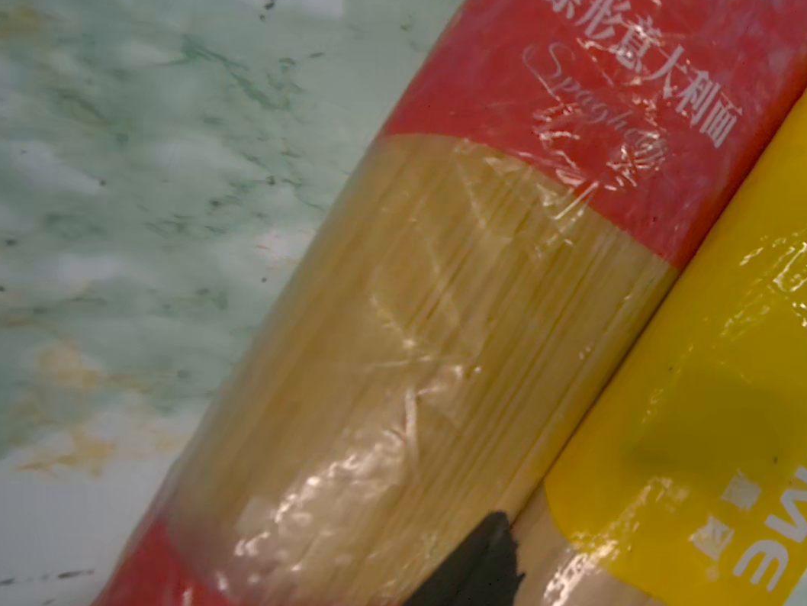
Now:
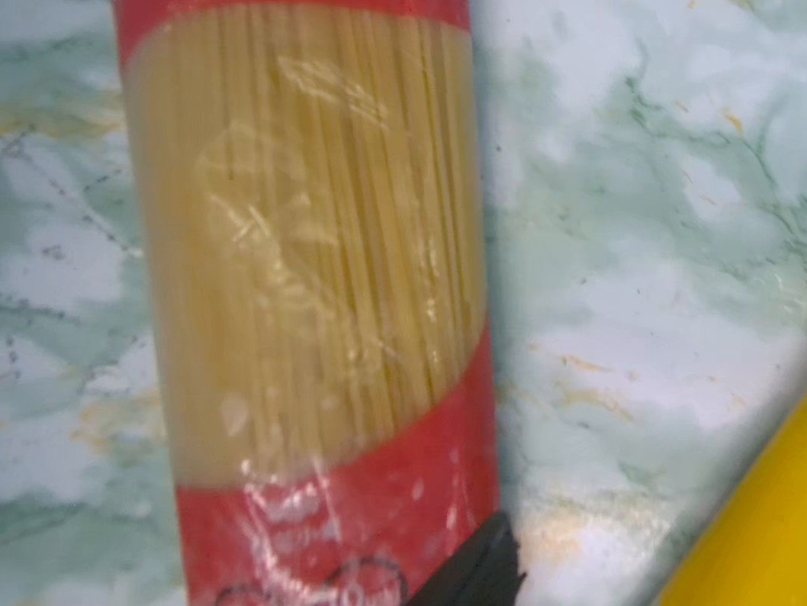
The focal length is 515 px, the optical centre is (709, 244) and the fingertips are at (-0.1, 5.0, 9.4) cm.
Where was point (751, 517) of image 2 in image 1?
[640, 371]
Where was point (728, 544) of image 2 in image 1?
[614, 405]
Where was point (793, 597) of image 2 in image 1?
[687, 459]
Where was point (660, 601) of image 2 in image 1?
[543, 472]
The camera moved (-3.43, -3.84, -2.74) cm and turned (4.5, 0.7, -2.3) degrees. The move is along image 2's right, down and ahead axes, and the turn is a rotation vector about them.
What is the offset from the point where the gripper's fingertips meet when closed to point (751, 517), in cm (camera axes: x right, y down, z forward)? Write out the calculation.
Same point in image 1: (640, 371)
Lens distortion: small
With the camera's turn undone = (640, 371) rotated by (-4.5, -0.7, 2.3) degrees = (626, 412)
Parallax in x = 626 − 751 = -125 px
Pixels from centre = 626 − 709 = -83 px
Depth = (focal length × move right − pixels from centre × move ahead) / parallax = (515 × (-3.43) − (-83) × (-2.74)) / (-125) = (-1766.45 − 227.42) / (-125) = -1993.87 / (-125) = 16.0 cm
Right of the camera ≈ 1.3 cm
Down from the camera ≈ 8.0 cm
Offset = (right, down, depth) − fingertips = (1.3, 8.0, 16.0) − (-0.1, 5.0, 9.4) = (1.4, 3.0, 6.6) cm
Would the fingertips close on that exact spot? no
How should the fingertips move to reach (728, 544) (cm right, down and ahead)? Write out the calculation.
Same point in image 1: (614, 405)
Lens distortion: small
With the camera's turn undone = (614, 405) rotated by (-4.5, -0.7, 2.3) degrees = (597, 447)
Parallax in x = 597 − 728 = -131 px
Pixels from centre = 597 − 709 = -112 px
Depth = (focal length × move right − pixels from centre × move ahead) / parallax = (515 × (-3.43) − (-112) × (-2.74)) / (-131) = (-1766.45 − 306.88) / (-131) = -2073.33 / (-131) = 15.8 cm
Right of the camera ≈ 0.6 cm
Down from the camera ≈ 8.6 cm
Offset = (right, down, depth) − fingertips = (0.6, 8.6, 15.8) − (-0.1, 5.0, 9.4) = (0.7, 3.6, 6.4) cm
Would the fingertips close on that exact spot? no
